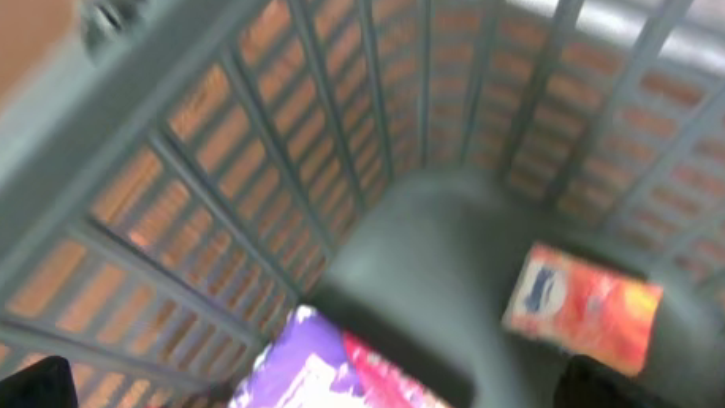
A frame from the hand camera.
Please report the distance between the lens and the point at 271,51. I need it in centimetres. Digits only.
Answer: 19.0
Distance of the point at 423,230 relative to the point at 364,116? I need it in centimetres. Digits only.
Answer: 11.1
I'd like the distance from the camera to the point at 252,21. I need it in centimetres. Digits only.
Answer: 17.3
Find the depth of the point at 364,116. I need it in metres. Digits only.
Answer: 0.285
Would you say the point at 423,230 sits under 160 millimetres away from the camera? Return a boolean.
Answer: false
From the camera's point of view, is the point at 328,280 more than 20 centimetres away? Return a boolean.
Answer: true
